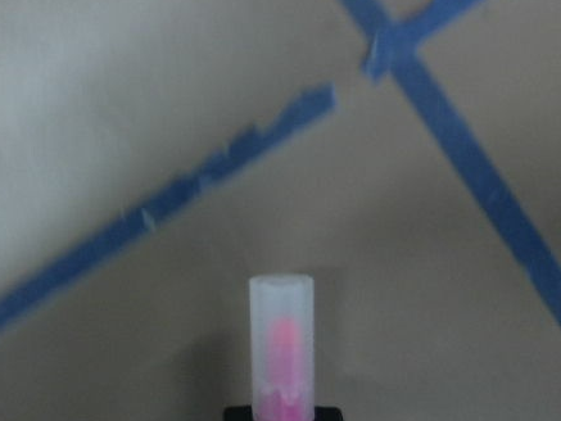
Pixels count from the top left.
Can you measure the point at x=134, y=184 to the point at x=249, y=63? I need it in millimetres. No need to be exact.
52
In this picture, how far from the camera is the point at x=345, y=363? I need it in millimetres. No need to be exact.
195
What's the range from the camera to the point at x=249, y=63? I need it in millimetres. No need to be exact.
183
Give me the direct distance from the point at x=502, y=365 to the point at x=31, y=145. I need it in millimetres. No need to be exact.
167
